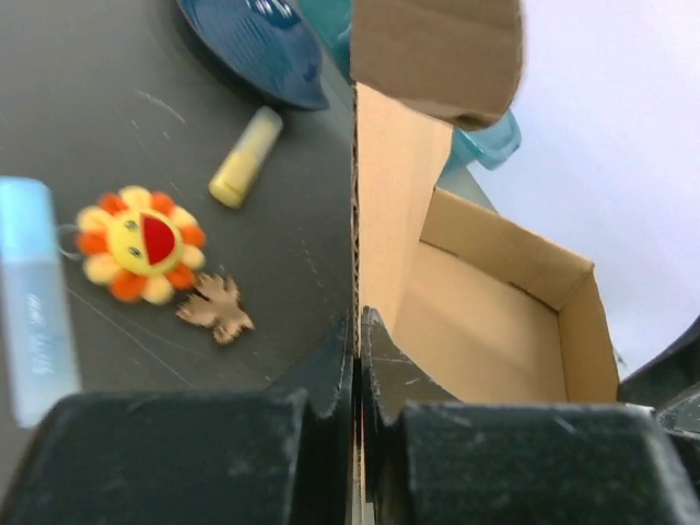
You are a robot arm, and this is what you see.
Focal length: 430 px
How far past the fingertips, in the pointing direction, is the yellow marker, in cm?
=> 15.2
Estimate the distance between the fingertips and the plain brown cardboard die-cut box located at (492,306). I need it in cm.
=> 33.0
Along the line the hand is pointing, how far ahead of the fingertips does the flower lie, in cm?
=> 7.5
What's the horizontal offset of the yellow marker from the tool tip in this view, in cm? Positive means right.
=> -9.1
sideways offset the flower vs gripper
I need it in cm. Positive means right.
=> -11.9
